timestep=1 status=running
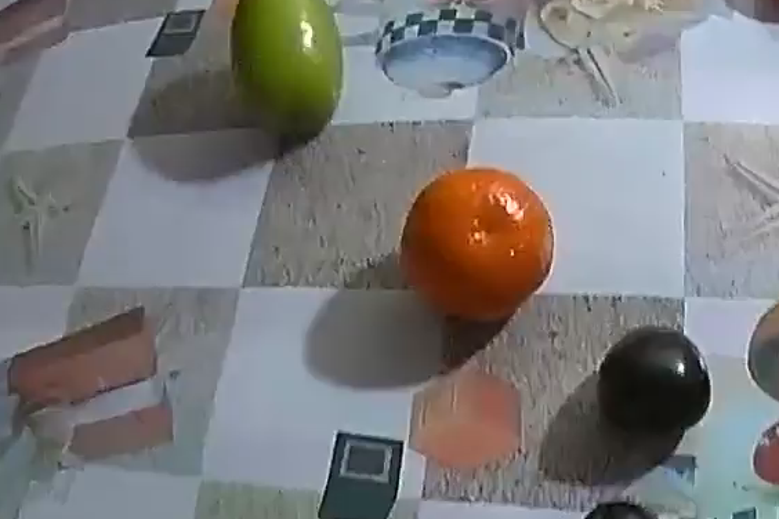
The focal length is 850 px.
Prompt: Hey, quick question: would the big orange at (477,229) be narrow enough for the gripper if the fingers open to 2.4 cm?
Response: No

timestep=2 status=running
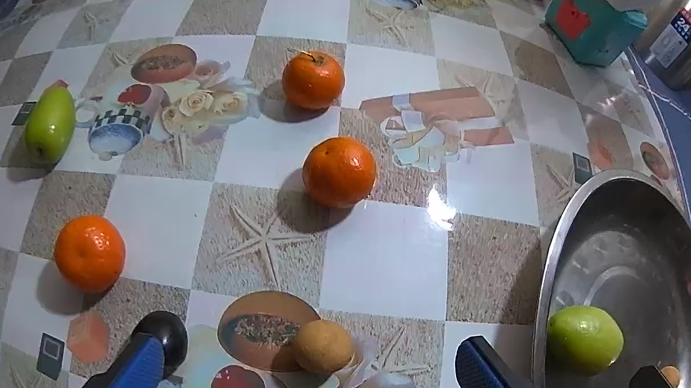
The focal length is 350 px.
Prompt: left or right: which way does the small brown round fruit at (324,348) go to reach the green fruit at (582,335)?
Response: Right

